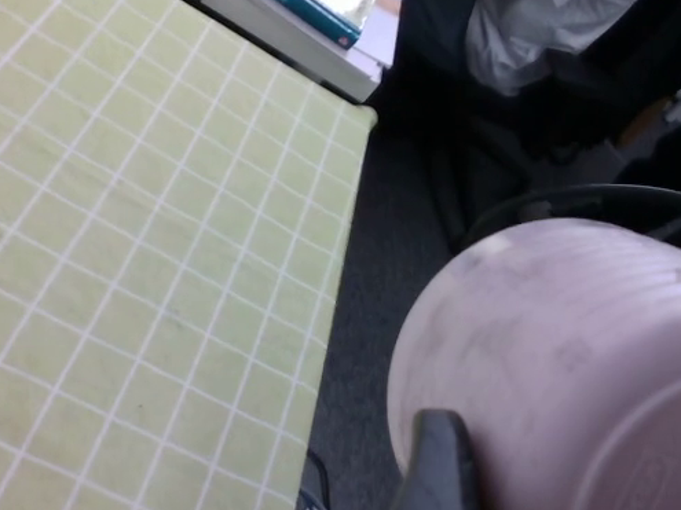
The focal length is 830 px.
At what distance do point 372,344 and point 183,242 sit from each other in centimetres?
106.7

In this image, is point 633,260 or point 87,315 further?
point 87,315

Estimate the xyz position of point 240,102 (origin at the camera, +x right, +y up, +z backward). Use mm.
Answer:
(-100, 152, -834)

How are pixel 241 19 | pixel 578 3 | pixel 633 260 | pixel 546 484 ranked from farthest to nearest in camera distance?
pixel 578 3
pixel 241 19
pixel 633 260
pixel 546 484

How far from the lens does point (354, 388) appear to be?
1.627m

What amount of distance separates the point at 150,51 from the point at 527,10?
1031mm

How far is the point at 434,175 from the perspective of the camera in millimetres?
2143

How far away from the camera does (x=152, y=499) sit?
55.1cm

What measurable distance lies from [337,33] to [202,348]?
1.515ft

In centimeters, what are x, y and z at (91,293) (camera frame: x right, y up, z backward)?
(-18.2, -2.8, -61.5)

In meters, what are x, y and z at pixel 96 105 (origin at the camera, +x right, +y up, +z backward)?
(-0.209, 0.129, -0.725)

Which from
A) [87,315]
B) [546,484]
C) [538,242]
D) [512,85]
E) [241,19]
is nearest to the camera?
[546,484]

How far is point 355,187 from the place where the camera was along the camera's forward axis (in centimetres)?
86.0

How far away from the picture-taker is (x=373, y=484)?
1528 millimetres

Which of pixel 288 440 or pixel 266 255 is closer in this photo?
pixel 288 440

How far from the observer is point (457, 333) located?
0.128 m

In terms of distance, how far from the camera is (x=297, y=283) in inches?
28.91

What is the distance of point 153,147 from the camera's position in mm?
732

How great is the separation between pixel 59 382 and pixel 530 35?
4.428 feet

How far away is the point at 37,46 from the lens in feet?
2.382

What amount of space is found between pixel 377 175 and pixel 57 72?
1.376 meters

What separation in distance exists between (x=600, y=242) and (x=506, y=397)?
3.3cm
